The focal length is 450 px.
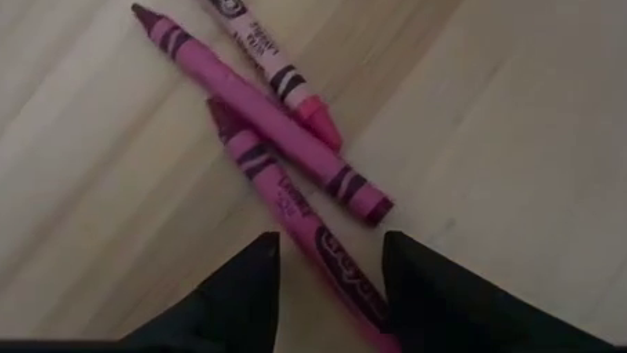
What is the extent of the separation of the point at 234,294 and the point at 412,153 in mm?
61

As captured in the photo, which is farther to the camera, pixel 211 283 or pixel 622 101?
pixel 622 101

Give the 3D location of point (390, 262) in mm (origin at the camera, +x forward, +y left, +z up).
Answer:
(100, -17, -19)

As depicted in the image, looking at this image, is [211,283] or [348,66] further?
[348,66]

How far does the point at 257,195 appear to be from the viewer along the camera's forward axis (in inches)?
4.42

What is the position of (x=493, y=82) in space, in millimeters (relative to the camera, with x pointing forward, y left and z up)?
(117, -46, 24)

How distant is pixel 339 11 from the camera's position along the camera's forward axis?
0.402 feet

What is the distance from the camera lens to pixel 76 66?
0.399 ft

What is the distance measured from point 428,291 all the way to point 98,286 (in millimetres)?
79

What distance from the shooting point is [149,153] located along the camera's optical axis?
0.115 meters

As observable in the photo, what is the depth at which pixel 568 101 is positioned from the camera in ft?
0.378

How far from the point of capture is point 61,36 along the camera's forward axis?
0.406ft

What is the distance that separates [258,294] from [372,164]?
2.02 inches

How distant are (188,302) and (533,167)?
0.088m

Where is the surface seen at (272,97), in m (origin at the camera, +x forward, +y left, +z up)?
(0.118, 0.011, 0.021)

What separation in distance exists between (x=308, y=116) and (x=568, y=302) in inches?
2.94

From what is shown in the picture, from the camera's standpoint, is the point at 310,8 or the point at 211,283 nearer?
the point at 211,283

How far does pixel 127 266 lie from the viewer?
0.358ft

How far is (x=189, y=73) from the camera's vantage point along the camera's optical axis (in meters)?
0.120

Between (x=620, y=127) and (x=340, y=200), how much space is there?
72mm

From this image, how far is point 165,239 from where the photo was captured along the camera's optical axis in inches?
4.34
